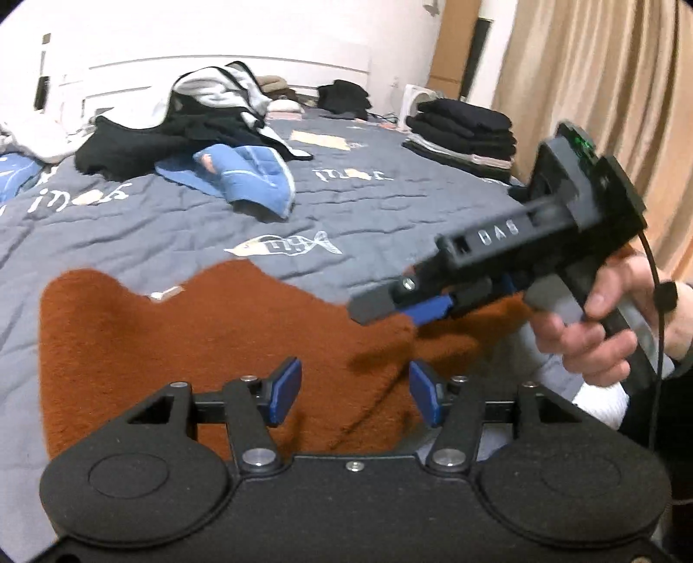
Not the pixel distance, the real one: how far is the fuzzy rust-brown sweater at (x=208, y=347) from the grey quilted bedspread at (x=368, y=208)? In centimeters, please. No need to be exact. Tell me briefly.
About 39 cm.
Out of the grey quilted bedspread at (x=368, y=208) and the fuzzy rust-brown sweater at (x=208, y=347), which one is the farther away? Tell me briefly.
The grey quilted bedspread is the farther one.
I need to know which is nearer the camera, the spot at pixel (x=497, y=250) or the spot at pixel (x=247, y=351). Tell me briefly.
The spot at pixel (x=497, y=250), it seems.
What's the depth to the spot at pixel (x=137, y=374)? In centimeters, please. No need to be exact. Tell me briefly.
I'd estimate 16 cm.
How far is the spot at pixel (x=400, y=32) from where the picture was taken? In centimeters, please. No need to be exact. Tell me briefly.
Looks like 176 cm.
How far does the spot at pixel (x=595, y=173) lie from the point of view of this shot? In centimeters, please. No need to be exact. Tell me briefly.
Its depth is about 14 cm.
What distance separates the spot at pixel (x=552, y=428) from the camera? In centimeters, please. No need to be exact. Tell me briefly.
Its depth is about 6 cm.
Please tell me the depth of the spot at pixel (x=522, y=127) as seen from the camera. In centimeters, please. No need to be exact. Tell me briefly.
About 159 cm.
